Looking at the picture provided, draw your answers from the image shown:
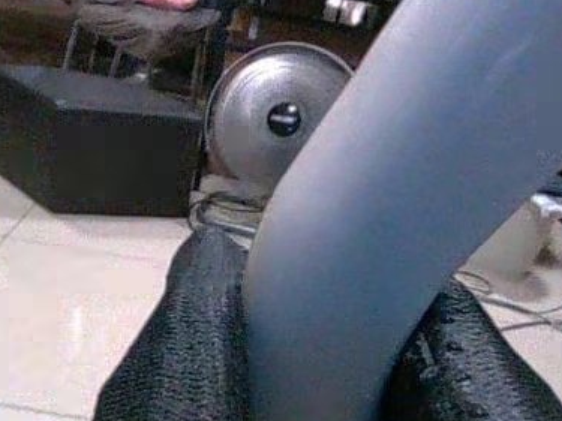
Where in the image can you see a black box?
[92,140]

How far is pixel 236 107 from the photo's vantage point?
149.7 centimetres

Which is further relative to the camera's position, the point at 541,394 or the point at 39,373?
the point at 39,373

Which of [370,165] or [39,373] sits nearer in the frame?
[370,165]

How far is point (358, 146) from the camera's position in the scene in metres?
0.066

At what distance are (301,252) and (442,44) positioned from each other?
26mm

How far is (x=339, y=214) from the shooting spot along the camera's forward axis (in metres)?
0.066

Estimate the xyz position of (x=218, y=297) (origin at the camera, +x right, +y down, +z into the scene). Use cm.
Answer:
(-0.8, 1.0, 7.2)

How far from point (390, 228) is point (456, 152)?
10 mm

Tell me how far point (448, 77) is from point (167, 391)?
4.1 centimetres

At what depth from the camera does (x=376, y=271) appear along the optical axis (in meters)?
0.065

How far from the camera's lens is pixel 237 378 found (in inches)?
2.40

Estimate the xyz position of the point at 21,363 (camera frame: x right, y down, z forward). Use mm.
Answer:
(-420, 248, 960)

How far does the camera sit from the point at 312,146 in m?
0.073

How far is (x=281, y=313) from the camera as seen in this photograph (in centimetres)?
7.0

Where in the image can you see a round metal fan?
[278, 117]

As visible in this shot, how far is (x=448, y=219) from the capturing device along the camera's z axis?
0.211ft
